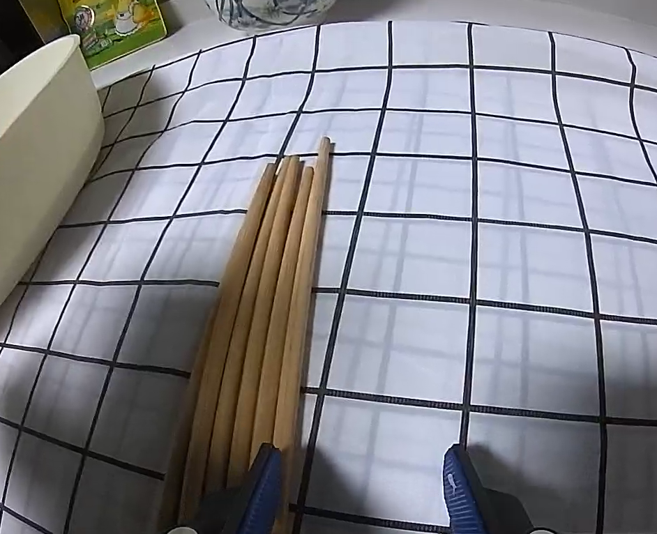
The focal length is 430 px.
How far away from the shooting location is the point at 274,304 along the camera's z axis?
6.16 inches

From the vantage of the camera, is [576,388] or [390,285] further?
[390,285]

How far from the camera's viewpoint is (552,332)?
0.13 metres

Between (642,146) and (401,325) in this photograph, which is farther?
(642,146)

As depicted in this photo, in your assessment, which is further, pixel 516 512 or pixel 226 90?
pixel 226 90

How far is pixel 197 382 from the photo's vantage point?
0.479 ft

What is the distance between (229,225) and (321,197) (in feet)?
0.14

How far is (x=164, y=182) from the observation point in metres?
0.23

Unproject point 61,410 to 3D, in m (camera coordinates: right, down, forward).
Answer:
(-0.119, 0.056, 0.154)

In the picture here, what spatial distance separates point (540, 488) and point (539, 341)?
50 mm

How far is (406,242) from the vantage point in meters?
0.17

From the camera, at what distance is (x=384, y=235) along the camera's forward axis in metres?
0.17

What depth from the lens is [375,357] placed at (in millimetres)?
140

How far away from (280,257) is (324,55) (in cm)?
15.4

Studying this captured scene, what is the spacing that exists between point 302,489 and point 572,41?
0.26m

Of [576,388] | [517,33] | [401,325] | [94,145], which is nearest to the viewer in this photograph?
[576,388]

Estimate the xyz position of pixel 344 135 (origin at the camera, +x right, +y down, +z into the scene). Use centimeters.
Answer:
(0.7, -6.8, 21.3)

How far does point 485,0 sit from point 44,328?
41.5 cm

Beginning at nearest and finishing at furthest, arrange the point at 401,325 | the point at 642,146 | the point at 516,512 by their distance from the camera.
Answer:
1. the point at 516,512
2. the point at 401,325
3. the point at 642,146

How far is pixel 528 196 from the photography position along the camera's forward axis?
16.9cm

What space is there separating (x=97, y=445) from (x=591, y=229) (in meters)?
0.22

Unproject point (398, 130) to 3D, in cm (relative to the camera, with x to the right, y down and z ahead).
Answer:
(3.4, -7.0, 20.8)

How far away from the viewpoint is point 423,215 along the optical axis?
0.565 ft
